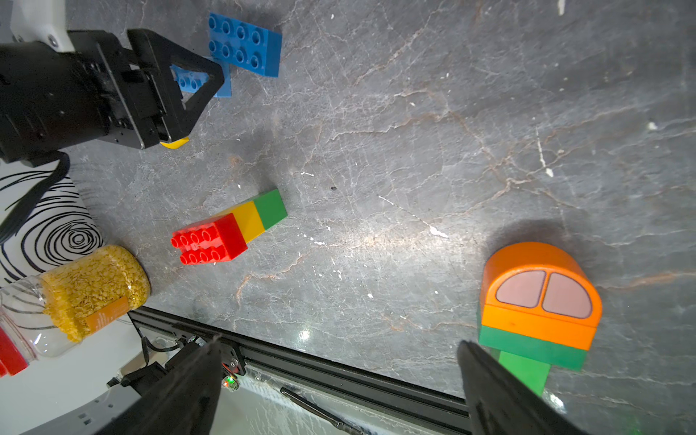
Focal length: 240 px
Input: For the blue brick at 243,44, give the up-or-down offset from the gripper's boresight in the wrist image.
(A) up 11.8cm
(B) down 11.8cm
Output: (A)
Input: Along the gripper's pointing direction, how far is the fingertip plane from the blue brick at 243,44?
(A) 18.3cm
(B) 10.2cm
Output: (A)
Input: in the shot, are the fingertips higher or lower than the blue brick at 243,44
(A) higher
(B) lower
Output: (B)
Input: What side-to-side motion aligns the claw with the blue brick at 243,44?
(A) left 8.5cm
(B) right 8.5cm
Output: (A)
